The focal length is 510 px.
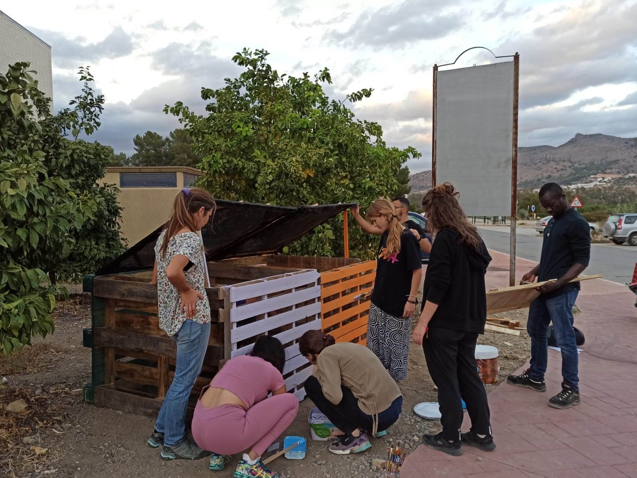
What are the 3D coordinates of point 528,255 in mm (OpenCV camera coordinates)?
(8063, 638, 19621)

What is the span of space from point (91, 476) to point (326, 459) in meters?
1.49

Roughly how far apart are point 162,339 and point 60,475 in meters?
1.04

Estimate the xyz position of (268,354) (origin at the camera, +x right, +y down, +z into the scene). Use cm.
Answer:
(-33, 77, 339)

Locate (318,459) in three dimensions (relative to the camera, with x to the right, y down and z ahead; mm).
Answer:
(1, 1472, 3391)

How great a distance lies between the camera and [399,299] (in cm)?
401

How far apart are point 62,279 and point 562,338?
727cm

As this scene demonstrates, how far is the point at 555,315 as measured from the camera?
14.5ft

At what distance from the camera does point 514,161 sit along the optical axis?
27.4ft

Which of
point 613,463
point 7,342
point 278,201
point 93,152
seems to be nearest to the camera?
point 7,342

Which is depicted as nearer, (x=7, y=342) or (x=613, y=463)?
(x=7, y=342)

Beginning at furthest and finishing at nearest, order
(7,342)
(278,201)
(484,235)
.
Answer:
(484,235) > (278,201) > (7,342)

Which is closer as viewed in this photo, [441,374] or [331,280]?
[441,374]

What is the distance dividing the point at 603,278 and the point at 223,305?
1211 cm

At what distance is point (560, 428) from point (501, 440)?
0.56 m

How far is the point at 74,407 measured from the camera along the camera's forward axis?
4.08m

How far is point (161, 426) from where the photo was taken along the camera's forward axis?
3461 mm

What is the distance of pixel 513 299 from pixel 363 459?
83.5 inches

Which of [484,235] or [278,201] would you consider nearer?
[278,201]

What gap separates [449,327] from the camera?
342cm

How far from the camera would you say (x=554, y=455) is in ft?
11.4

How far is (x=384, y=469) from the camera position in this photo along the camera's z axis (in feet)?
10.4

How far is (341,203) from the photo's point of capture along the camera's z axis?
518 cm
